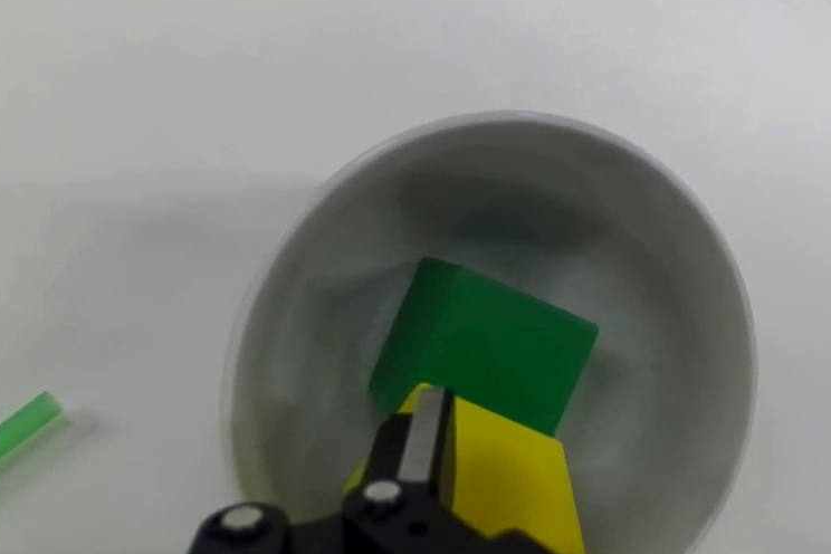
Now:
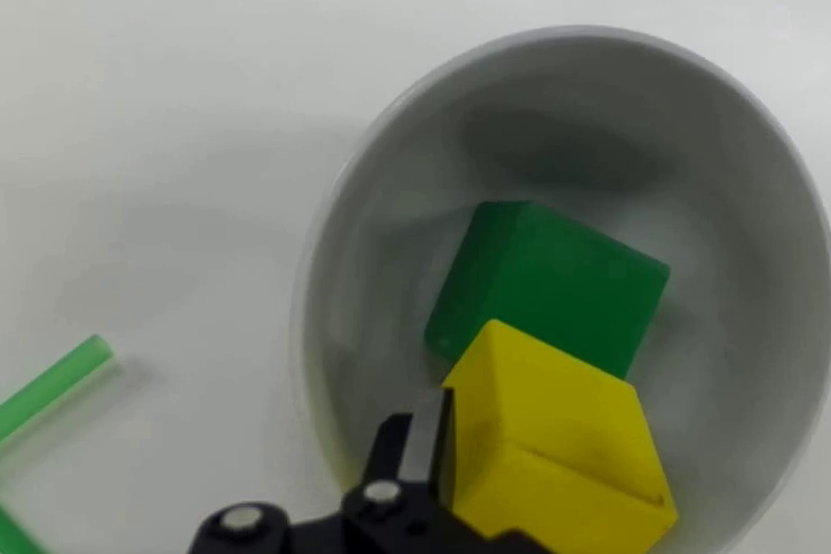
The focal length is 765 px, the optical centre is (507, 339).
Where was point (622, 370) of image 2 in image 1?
[551, 427]
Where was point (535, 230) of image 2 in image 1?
[465, 295]
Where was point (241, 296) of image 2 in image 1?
[190, 350]
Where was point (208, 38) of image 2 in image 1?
[155, 105]
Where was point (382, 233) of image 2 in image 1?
[325, 291]
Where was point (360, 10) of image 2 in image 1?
[304, 75]
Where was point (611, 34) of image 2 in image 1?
[528, 118]
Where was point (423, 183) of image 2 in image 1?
[365, 242]
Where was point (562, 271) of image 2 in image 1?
[492, 333]
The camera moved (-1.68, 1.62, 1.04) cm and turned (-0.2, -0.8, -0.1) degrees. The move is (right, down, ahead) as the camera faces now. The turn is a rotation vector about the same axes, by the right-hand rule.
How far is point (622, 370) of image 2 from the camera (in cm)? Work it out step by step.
Match in image 1: (551, 427)
Lens distortion: small
With the camera's turn undone = (551, 427) rotated by (0.2, 0.8, 0.1) degrees = (562, 424)
Parallax in x = 562 - 622 = -60 px
Pixels from centre = 562 - 507 = 55 px
Depth = (focal length * move right - pixels from centre * move ahead) / parallax = (765 * (-1.68) - 55 * 1.04) / (-60) = (-1285.2 - 57.2) / (-60) = -1342.4 / (-60) = 22.4 cm
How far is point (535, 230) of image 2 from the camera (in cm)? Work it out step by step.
Match in image 1: (465, 295)
Lens distortion: small
With the camera's turn undone = (465, 295) rotated by (0.2, 0.8, 0.1) degrees = (476, 292)
Parallax in y = 292 - 230 = 62 px
Pixels from centre = 292 - 339 = -47 px
Depth = (focal length * move down - pixels from centre * move ahead) / parallax = (765 * 1.62 - (-47) * 1.04) / 62 = (1239.3 - (-48.88)) / 62 = 1288.18 / 62 = 20.8 cm
